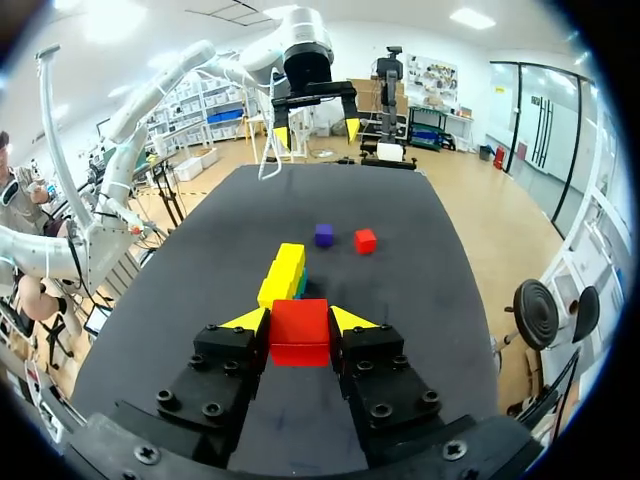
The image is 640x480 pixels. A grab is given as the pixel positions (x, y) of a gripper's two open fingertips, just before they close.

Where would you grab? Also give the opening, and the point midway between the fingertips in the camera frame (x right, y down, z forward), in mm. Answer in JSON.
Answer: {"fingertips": [[351, 247], [376, 242]], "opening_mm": 51, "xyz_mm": [106, 22, 382]}

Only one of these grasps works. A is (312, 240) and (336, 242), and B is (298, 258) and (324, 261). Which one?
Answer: A

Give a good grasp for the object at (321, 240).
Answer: [[311, 237], [337, 238]]

